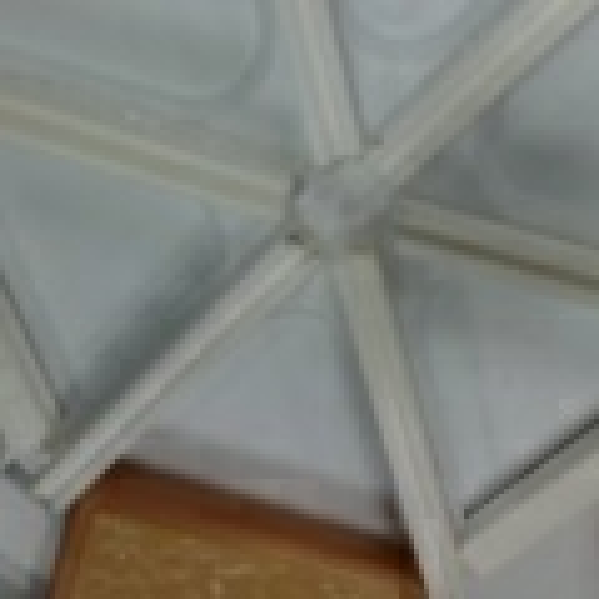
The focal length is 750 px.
Q1. How far away does the tan-brown bread square at x=237, y=541 sit from the point where this was shot (cm)?
A1. 16.9 centimeters.

Q2. How far does the point at x=242, y=32 lie from the point of view of this shot (cm)?
A2. 13.5 centimeters.

Q3. Give me the range from the camera to the point at x=122, y=436. Measure in cm.
A3. 16.0 centimeters.

Q4. Is the distance from the camera to the point at x=566, y=486 smaller than the distance from the camera to the point at x=451, y=82?
A4. No.

